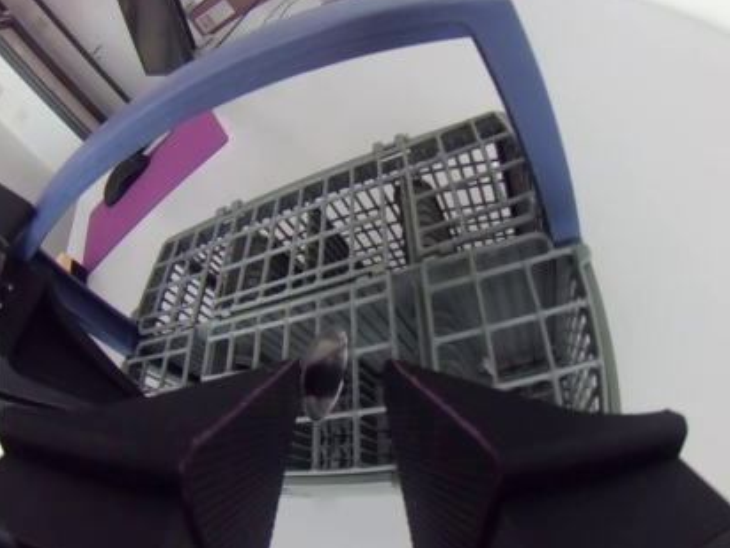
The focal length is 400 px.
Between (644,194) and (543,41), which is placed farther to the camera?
(543,41)

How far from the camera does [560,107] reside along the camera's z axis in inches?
12.55

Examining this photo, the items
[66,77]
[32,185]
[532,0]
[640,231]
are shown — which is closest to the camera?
[640,231]

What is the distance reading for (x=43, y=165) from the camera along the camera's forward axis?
6.789 ft

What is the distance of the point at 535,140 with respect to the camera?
0.088 m

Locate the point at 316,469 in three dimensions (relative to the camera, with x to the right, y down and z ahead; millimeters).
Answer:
(-15, 61, 114)

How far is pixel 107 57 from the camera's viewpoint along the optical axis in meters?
3.147

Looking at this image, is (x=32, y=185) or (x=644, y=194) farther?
(x=32, y=185)

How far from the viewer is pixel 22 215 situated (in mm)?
93

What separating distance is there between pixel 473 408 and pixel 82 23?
4.736 meters

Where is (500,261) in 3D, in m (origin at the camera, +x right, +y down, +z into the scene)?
(0.043, -0.004, 0.123)

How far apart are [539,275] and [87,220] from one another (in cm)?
89.0

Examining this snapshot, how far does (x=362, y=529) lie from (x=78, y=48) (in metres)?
4.716

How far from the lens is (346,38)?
0.070 metres

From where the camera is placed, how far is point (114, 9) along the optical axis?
2830mm

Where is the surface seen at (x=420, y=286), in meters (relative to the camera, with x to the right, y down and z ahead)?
(0.018, 0.004, 0.127)

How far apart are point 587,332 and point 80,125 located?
3.017 m

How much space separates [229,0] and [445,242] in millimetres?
2228

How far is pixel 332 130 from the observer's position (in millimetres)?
449

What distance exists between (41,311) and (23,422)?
0.428ft

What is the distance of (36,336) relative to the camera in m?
0.124

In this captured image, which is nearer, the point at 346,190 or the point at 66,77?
the point at 346,190

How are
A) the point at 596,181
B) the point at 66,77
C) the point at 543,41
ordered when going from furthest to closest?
the point at 66,77 → the point at 543,41 → the point at 596,181
